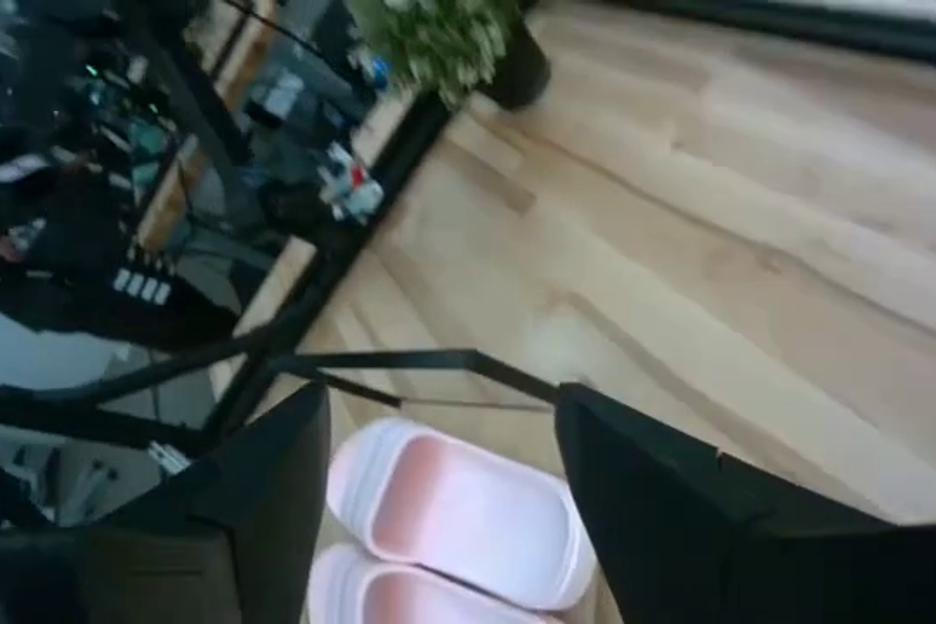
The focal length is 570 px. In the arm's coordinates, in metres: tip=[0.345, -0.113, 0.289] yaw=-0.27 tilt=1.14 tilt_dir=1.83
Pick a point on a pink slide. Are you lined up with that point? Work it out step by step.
Pink slide: at (460, 512)
Where the gripper would land if lowered straight down: (864, 552)
Gap right in the image ≈ -0.219 m
Gap up in the image ≈ 0.044 m
Image right, in the arm's axes = (cos(yaw), sin(yaw)) = (cos(-0.27), sin(-0.27)) = (0.964, -0.267)
Image up, in the arm's axes = (-sin(yaw), cos(yaw)) = (0.267, 0.964)
Move = gap right × image right + gap up × image up = -0.219 × (0.964, -0.267) + 0.044 × (0.267, 0.964) = (-0.199, 0.101) m
New position = tip + move = (0.345, -0.113) + (-0.199, 0.101) = (0.146, -0.012) m
Length of the move = √((-0.199)² + 0.101²) = 0.223 m
Lined up (within 0.02 m)? 0.223 ≥ 0.02, so no
